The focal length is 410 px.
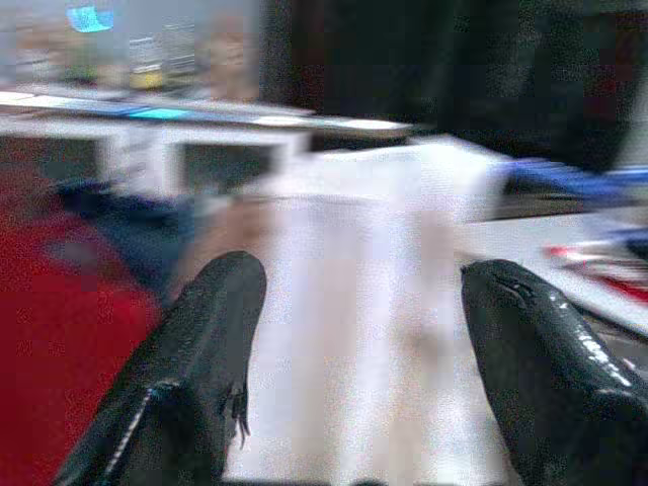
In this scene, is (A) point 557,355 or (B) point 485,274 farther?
(B) point 485,274

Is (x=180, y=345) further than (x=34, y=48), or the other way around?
(x=34, y=48)

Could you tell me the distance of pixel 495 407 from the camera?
0.083 meters

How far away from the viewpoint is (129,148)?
2.740 ft

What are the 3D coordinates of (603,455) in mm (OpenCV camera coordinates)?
(40, 29, 59)

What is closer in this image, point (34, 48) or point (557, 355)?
point (557, 355)

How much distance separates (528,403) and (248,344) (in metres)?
0.054

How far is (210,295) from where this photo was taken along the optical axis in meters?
0.076

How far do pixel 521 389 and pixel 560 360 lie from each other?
0.012 metres

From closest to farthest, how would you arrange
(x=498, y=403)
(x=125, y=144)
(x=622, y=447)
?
(x=622, y=447), (x=498, y=403), (x=125, y=144)

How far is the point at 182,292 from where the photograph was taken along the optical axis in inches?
3.13

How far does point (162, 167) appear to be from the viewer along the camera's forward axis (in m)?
0.865

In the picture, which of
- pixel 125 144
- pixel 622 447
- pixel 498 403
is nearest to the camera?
pixel 622 447

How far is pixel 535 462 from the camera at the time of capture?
69mm

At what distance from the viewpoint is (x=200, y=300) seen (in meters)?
0.075

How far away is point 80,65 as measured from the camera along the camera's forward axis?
0.954 meters

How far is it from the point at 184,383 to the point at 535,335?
0.057 m

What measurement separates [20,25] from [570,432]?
1.202m

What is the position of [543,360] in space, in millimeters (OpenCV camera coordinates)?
(36, 18, 67)

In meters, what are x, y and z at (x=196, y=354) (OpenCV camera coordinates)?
(-0.020, 0.016, 0.063)

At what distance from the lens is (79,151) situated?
81.5 centimetres

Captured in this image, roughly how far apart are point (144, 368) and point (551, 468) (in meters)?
0.067
